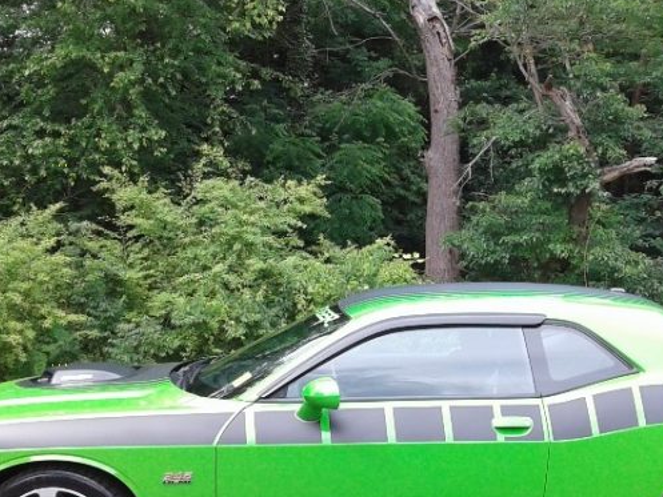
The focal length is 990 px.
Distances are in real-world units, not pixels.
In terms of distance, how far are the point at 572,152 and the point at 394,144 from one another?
17.7ft

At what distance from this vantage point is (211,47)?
622 inches

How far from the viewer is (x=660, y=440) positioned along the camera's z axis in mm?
3958

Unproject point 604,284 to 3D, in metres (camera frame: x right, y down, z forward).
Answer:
(4.34, 0.58, 15.45)

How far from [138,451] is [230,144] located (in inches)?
525

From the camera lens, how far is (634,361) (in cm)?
411

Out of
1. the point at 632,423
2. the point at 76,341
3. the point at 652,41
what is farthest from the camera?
the point at 652,41

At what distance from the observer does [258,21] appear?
615 inches

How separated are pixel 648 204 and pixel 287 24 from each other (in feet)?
26.8

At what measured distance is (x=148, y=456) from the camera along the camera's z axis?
4.12 m

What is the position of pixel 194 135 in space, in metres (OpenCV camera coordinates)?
(-2.29, -1.91, 16.79)

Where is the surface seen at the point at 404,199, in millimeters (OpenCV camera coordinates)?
(1579, -1062, 21175)

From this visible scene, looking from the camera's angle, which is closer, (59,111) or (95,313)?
(95,313)

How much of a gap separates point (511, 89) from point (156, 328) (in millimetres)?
11042

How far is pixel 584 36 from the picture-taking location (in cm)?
1521

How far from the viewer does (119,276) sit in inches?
473

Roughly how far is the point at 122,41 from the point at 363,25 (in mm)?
7639

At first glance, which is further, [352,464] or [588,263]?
[588,263]

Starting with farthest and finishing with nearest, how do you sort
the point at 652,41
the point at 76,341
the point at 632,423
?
the point at 652,41 → the point at 76,341 → the point at 632,423

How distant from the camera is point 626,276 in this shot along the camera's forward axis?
49.7ft

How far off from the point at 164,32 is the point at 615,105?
286 inches

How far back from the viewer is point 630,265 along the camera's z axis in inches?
593

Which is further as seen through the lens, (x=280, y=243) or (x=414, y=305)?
(x=280, y=243)
